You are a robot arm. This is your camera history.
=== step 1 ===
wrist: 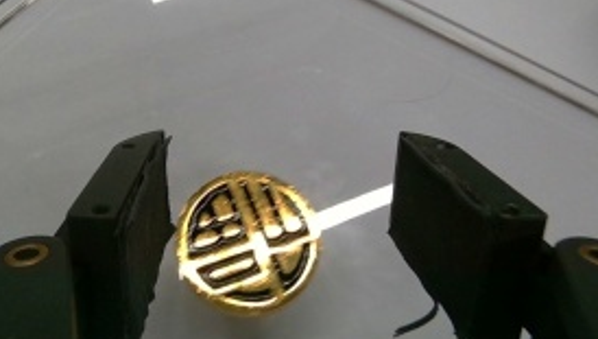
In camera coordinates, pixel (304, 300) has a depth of 13.9 cm.
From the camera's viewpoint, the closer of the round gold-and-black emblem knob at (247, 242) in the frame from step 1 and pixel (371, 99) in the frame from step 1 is the round gold-and-black emblem knob at (247, 242) in the frame from step 1.
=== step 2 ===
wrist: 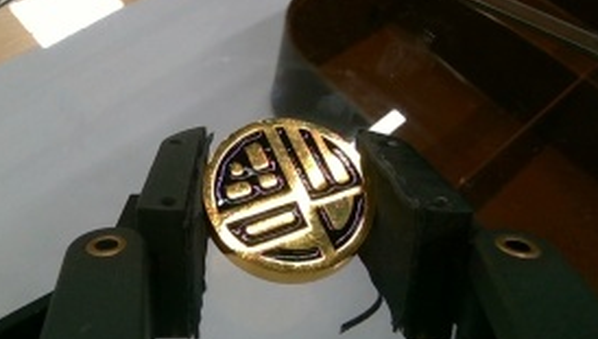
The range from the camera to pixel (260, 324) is 22.4 cm.
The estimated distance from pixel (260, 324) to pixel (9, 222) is 13.5 cm.
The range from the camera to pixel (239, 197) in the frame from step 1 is 11.1 cm.
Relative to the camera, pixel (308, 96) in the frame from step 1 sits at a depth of 17.0 cm.
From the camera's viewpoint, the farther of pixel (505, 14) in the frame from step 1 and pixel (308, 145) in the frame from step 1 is pixel (505, 14) in the frame from step 1.
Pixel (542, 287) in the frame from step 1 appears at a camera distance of 7.4 cm.
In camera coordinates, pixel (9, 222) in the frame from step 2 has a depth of 22.4 cm.
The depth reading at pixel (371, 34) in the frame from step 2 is 33.2 cm.
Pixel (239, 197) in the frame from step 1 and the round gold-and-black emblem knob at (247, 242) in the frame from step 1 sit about 1.1 cm from each other.
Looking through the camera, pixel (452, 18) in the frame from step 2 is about 30.9 cm away.
